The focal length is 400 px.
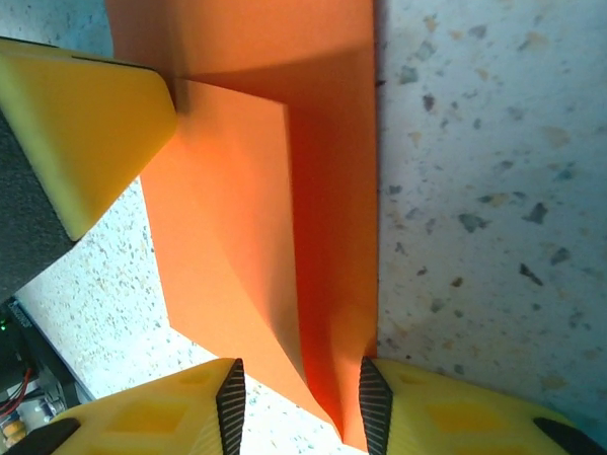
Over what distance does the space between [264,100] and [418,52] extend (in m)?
0.034

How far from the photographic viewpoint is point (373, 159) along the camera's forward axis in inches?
2.94

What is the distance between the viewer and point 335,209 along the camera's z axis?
0.083 metres

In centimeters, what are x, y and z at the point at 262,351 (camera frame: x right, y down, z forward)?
(-1.2, 3.7, 11.8)

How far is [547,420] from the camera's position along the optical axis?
0.062 metres

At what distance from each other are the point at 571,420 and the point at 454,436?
0.023m

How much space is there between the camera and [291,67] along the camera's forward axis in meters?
0.079

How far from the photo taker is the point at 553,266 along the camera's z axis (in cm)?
6.1

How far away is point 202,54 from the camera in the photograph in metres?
0.093

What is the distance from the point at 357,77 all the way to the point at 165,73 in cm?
5.9

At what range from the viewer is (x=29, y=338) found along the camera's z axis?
0.341 m

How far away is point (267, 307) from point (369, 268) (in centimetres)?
3.8

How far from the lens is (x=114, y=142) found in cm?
8.2

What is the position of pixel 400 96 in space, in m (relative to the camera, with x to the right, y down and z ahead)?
(0.017, -0.022, 0.068)

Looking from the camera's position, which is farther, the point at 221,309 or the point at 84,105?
the point at 221,309

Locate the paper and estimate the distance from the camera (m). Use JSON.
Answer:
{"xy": [267, 185], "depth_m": 0.092}

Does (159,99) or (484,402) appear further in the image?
(159,99)
